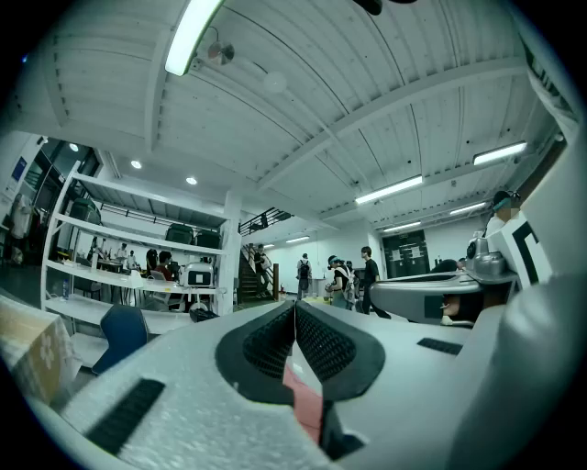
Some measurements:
Query: What's farther from the viewpoint: the point at <371, 170> or the point at <413, 251>? Use a full sentence.
Result: Between the point at <371, 170> and the point at <413, 251>, the one lying at greater depth is the point at <413, 251>.
Query: Need depth of the point at <282, 215> from the camera. Give it in meters. Use a full sentence.
Result: The z-distance from the camera to the point at <282, 215> is 5.60 m.
Query: Hey, which is nearer the camera, the point at <401, 262> or the point at <402, 128>? Use a full sentence.
Result: Looking at the point at <401, 262> and the point at <402, 128>, the camera sits closer to the point at <402, 128>.
